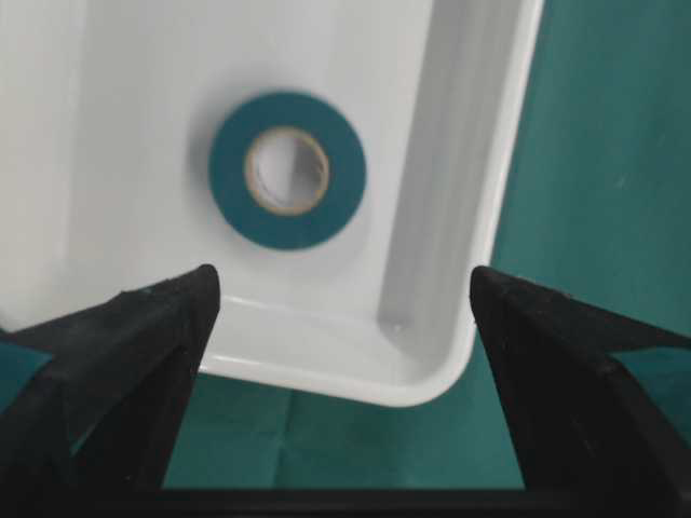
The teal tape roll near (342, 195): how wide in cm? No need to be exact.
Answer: 7 cm
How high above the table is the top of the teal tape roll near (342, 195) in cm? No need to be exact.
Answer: 2 cm
